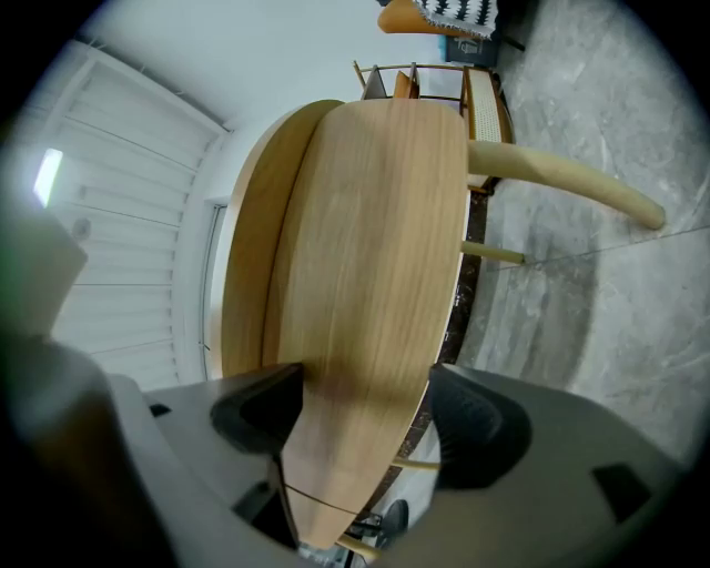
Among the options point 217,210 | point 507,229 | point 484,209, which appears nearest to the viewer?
point 507,229

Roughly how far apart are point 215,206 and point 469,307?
8.877 feet

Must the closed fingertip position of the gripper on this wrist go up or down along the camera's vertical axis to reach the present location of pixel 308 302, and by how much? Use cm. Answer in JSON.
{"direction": "up", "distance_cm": 4.2}

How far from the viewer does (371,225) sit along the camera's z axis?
8.6 cm

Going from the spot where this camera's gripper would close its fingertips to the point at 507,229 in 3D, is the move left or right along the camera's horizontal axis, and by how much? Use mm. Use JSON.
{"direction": "right", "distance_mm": 578}

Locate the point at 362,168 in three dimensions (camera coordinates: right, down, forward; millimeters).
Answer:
(1, -68, 87)

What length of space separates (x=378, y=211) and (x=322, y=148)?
0.211ft

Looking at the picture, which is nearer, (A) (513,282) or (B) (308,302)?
(B) (308,302)

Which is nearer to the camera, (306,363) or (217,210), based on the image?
(306,363)

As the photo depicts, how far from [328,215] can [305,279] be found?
39mm

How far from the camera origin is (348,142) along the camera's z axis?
0.293 feet

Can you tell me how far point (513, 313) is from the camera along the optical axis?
0.404 meters

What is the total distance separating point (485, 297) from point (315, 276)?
0.755 m

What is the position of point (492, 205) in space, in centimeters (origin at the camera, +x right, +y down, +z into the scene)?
(63.1, -37.4, 64.0)

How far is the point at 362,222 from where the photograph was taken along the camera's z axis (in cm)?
8.7

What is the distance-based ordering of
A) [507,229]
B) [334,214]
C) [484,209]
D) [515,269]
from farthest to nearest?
1. [484,209]
2. [507,229]
3. [515,269]
4. [334,214]

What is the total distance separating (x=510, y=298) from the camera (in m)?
0.430

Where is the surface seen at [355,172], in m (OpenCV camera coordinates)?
(-0.003, -0.066, 0.088)

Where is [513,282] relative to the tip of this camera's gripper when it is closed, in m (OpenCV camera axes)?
(0.502, -0.058, 0.327)

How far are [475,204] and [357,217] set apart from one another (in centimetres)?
92.9

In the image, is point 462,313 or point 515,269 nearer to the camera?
point 515,269

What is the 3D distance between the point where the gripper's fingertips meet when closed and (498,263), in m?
0.712

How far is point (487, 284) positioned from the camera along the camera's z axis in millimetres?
610

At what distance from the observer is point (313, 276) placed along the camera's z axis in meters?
0.093

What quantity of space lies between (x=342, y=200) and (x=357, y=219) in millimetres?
16

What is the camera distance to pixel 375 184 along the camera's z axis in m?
0.085

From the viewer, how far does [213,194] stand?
4.476ft
